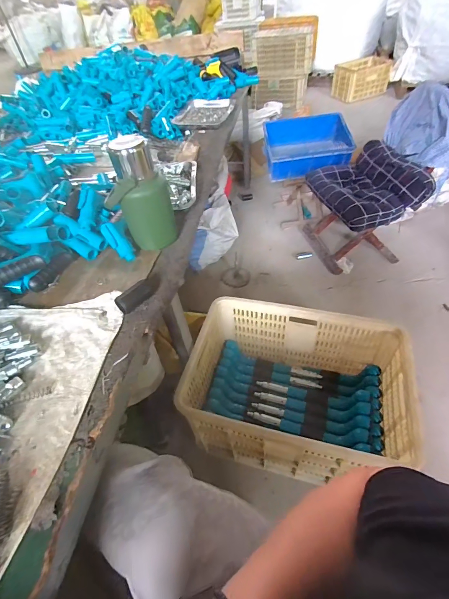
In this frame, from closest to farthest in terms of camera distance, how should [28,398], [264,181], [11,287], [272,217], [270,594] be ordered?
[270,594]
[28,398]
[11,287]
[272,217]
[264,181]

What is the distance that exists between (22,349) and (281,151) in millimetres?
1483

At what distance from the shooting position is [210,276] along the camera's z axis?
1.416 m

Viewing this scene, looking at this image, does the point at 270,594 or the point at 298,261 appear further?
the point at 298,261

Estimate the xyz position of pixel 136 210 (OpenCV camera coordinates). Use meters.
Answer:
(-0.171, -0.172, 0.599)

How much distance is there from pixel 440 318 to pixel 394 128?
0.781 metres

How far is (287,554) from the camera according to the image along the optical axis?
294 mm

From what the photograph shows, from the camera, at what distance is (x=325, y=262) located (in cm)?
142.1

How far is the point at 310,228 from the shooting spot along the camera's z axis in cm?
162.6

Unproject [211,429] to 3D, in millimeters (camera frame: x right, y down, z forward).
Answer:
(-32, 322, 763)

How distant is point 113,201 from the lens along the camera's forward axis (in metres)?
0.582

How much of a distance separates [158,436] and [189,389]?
0.768 ft

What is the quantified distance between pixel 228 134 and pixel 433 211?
1156 millimetres

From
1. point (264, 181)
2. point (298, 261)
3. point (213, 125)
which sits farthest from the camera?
point (264, 181)

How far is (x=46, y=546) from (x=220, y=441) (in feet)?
1.693

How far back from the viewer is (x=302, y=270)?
1.390 m

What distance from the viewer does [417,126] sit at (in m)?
1.162

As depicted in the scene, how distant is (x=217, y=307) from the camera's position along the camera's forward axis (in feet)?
2.969

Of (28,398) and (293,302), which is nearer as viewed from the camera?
(28,398)

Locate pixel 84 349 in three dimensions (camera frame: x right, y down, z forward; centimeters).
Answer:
(-22.1, 7.9, 48.7)

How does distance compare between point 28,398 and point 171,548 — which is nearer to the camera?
point 171,548

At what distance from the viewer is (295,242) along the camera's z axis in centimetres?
153.7

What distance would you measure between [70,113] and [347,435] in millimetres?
1505
